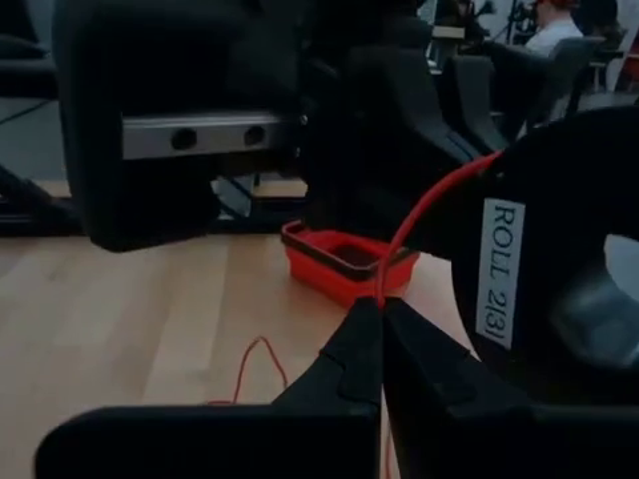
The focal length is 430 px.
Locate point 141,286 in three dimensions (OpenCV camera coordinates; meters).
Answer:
(-0.174, 0.047, 0.432)

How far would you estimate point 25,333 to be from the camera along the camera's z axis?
1.200 ft

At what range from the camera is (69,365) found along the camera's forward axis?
13.21 inches

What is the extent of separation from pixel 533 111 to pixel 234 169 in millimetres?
136

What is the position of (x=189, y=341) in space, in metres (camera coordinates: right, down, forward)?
(-0.108, 0.085, 0.365)

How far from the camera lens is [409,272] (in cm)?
44.2

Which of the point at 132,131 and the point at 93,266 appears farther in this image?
the point at 93,266

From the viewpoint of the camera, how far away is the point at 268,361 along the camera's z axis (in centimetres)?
34.8

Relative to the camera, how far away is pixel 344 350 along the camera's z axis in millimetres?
74

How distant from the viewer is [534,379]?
0.362 feet

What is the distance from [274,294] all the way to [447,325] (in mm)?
168

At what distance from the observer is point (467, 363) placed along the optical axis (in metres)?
0.068

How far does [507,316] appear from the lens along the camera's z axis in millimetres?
115

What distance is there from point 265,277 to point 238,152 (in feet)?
1.096

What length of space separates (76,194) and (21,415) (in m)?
0.263

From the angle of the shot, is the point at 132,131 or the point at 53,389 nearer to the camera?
the point at 132,131

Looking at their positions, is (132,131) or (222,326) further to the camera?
(222,326)
